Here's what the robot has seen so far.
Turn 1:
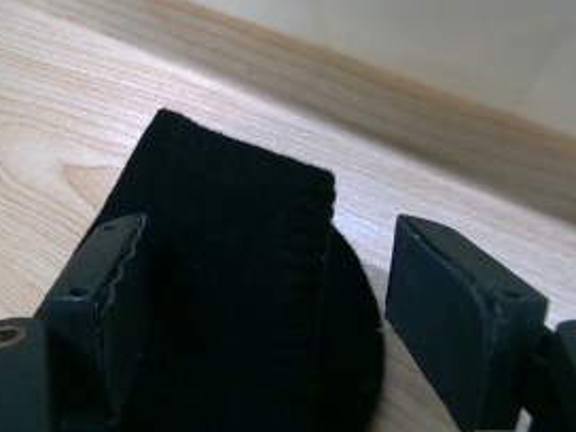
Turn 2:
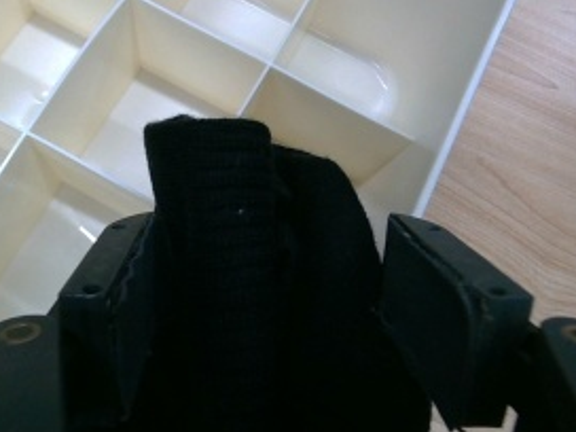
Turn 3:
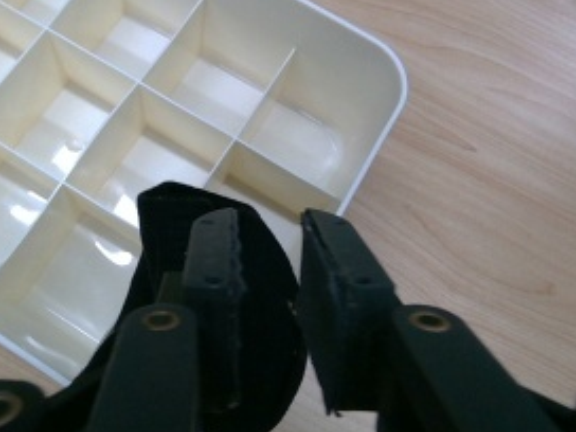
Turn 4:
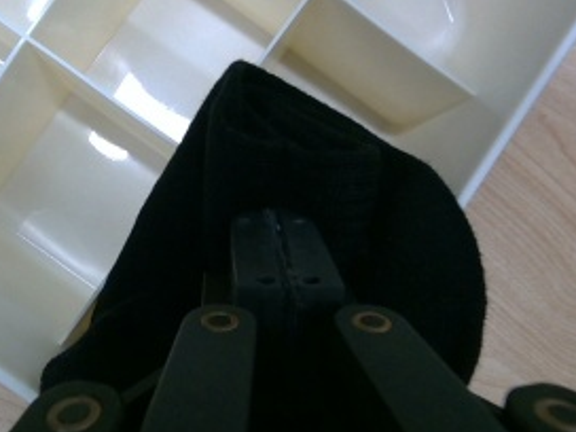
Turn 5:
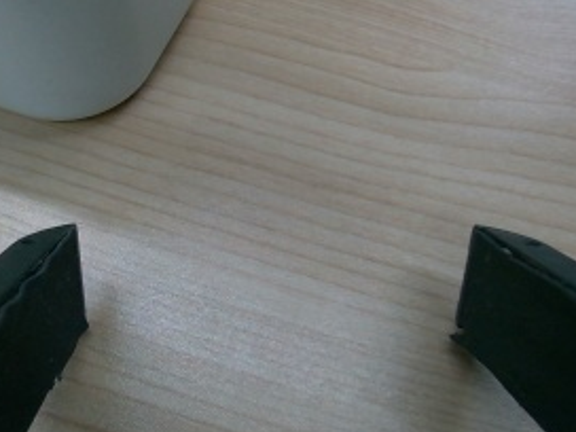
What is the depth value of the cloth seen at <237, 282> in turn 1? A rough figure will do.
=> 9 cm
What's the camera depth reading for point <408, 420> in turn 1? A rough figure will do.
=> 12 cm
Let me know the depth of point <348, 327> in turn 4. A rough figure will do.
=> 7 cm
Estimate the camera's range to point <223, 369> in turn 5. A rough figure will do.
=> 10 cm
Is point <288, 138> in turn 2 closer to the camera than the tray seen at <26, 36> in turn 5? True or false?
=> false
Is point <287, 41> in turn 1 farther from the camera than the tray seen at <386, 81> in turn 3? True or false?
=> false
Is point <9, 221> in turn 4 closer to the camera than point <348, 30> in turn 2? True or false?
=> true
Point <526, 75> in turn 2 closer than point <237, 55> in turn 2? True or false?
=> false
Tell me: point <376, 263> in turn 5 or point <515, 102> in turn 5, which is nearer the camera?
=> point <376, 263> in turn 5
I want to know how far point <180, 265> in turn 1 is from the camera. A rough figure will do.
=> 9 cm
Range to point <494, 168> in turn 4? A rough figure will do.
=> 20 cm
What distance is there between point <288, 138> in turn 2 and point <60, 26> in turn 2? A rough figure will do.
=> 12 cm
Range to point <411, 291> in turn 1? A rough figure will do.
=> 9 cm
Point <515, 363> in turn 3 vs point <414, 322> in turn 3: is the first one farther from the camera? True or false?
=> true
